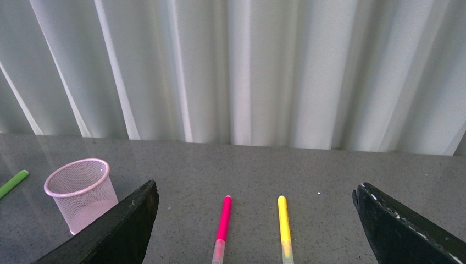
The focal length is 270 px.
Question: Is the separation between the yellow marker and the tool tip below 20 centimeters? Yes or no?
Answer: no

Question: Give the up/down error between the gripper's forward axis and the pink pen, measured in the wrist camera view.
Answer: 26.3 centimeters down

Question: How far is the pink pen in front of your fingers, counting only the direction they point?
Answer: about 15.7 centimeters

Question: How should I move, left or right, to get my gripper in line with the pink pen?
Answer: left

